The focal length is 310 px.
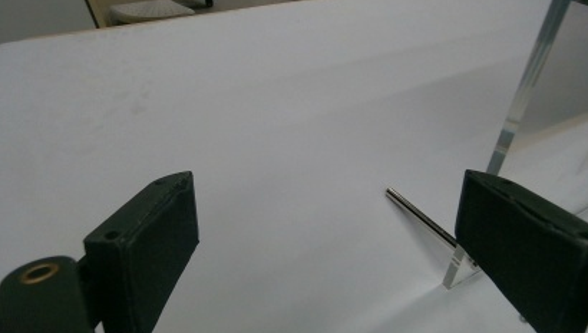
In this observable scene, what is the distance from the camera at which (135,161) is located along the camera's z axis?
22.2 cm

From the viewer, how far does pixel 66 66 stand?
0.310 meters

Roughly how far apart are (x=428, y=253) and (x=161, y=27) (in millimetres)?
384

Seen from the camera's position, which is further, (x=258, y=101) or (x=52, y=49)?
(x=52, y=49)

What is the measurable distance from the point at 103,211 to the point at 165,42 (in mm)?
236

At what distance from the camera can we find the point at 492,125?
10.62 inches

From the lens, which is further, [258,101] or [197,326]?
[258,101]

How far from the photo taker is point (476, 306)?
0.525ft

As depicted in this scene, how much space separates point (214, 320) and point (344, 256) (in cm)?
7.7

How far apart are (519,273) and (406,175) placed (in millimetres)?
152

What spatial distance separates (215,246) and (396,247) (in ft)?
0.345

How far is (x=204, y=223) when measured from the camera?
18.9cm

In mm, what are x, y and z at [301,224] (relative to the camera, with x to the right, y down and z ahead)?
(5, 36, 191)

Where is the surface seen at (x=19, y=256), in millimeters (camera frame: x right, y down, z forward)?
(-151, 49, 169)

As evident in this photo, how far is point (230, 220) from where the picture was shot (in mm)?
191

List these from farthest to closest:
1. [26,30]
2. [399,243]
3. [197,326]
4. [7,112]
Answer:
[26,30] > [7,112] > [399,243] > [197,326]

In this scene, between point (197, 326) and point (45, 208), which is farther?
point (45, 208)

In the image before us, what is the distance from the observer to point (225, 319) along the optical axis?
0.151 metres

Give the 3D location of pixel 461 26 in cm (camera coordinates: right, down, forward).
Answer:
(22.5, -18.9, 41.9)

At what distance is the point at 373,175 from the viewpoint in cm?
22.2

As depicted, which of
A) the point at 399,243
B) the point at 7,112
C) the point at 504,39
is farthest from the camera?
the point at 504,39

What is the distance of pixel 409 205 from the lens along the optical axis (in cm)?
20.0

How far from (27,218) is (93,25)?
4.147ft
